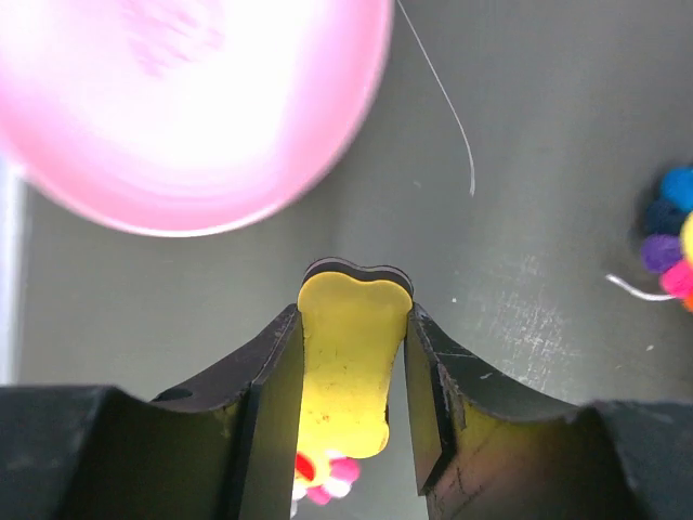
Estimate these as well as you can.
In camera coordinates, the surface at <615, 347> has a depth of 219 mm.
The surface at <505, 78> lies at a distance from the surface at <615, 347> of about 148 mm.
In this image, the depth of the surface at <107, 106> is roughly 208 mm.
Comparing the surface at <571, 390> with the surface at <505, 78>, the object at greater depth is the surface at <571, 390>.
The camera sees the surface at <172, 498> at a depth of 49 mm.
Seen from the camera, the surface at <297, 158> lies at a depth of 194 mm.
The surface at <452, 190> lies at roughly 208 mm from the camera.
